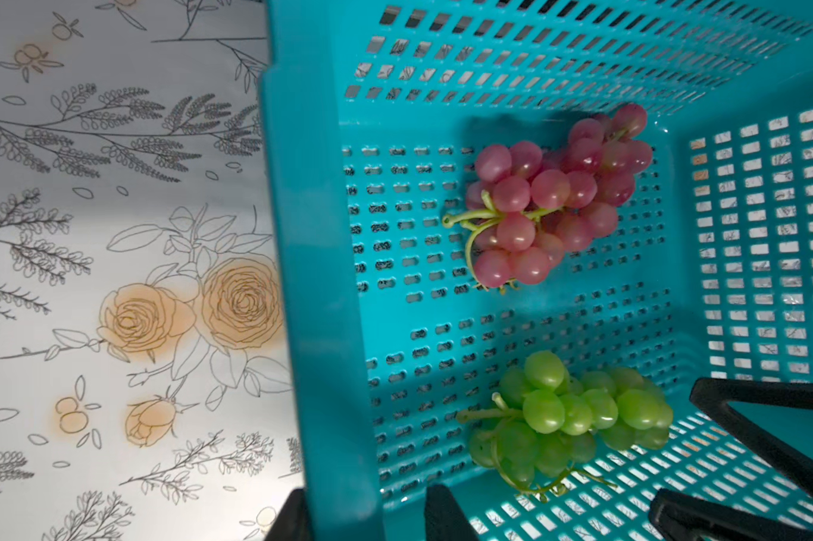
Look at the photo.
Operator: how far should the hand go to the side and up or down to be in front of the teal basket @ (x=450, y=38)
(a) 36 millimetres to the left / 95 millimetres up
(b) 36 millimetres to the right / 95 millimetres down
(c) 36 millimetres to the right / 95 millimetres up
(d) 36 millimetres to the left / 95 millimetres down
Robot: (c) 36 millimetres to the right / 95 millimetres up
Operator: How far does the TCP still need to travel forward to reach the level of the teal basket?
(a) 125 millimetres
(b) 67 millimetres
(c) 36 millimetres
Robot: (a) 125 millimetres
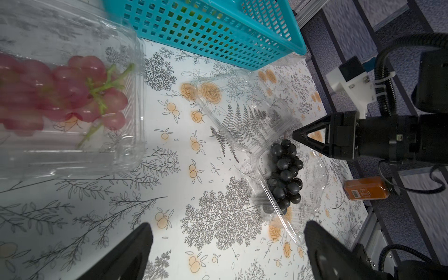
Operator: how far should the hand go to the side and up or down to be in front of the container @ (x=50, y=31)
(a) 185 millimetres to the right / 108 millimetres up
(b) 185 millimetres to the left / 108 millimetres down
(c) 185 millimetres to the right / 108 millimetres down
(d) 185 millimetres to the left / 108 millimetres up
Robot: (d) 185 millimetres to the left / 108 millimetres up
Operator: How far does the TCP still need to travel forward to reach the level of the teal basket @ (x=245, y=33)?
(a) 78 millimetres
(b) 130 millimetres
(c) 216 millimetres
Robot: (c) 216 millimetres
